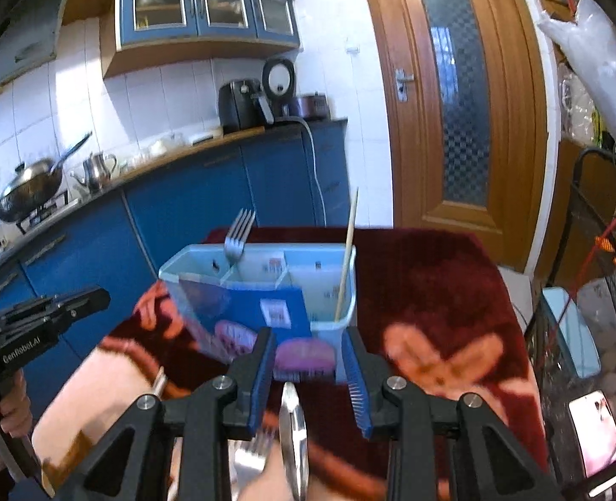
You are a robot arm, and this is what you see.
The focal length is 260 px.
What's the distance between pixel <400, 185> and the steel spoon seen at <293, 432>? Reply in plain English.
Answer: The actual distance between pixel <400, 185> and the steel spoon seen at <293, 432> is close to 1415 millimeters.
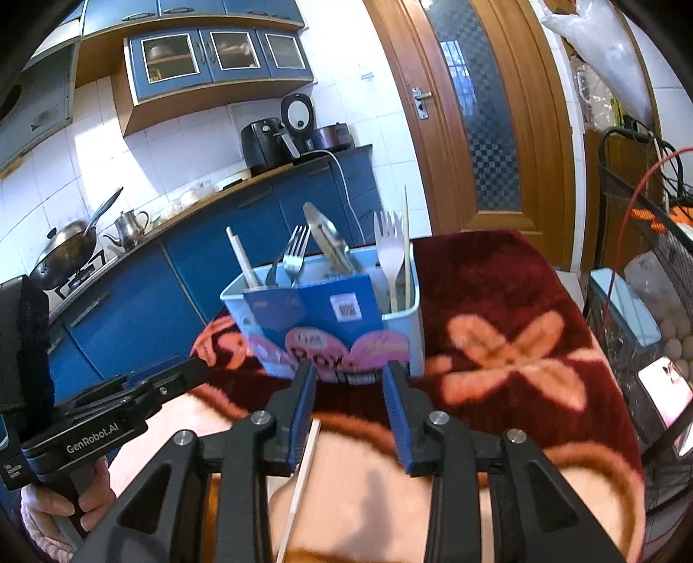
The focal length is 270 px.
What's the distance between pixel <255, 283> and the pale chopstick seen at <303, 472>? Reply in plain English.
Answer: The actual distance between pixel <255, 283> and the pale chopstick seen at <303, 472> is close to 209 millimeters.
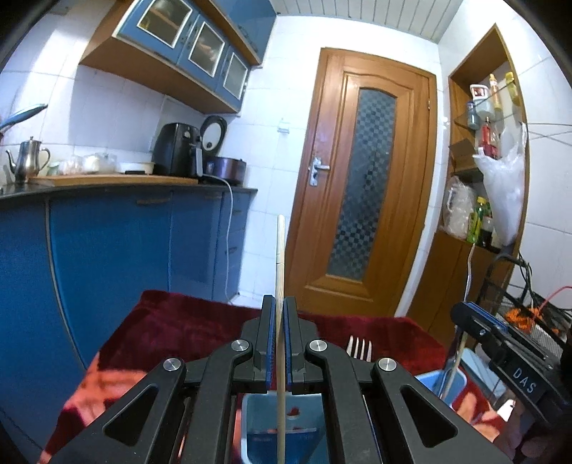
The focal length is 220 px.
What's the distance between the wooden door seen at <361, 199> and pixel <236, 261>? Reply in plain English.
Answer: The actual distance between the wooden door seen at <361, 199> and pixel <236, 261> is close to 906 millimeters.
